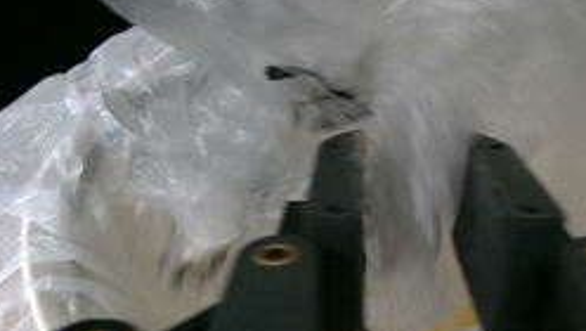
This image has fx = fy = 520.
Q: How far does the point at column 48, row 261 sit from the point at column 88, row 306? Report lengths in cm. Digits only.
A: 1.9
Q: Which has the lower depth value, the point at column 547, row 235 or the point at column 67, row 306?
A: point at column 547, row 235
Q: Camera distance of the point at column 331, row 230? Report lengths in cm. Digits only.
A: 7.9
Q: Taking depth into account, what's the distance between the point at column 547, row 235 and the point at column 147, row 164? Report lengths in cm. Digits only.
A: 15.5
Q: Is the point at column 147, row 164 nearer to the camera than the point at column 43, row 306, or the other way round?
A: point at column 43, row 306
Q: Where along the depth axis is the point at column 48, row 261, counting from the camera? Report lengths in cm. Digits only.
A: 15.9
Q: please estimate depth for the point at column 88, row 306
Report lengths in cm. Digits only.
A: 15.1
